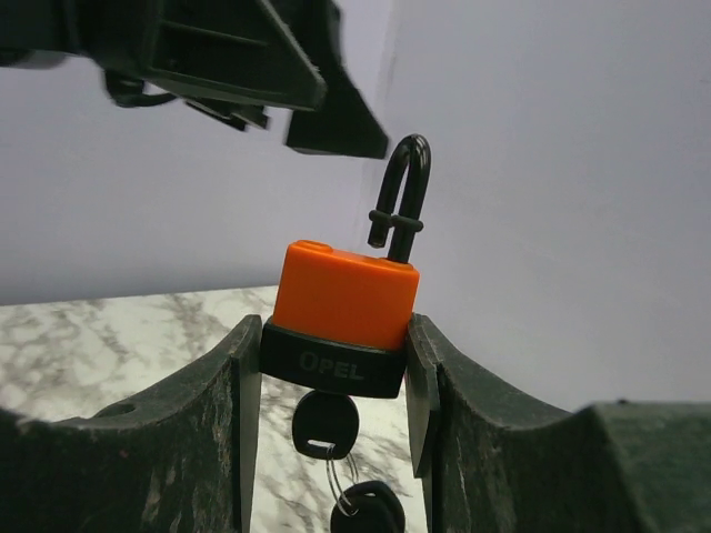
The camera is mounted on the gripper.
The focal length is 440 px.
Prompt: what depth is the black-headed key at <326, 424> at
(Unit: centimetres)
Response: 14.1 cm

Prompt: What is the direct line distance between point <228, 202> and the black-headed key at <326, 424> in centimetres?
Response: 70.3 cm

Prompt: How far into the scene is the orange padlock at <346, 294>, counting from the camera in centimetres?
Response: 13.1 cm

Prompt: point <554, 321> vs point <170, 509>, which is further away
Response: point <554, 321>

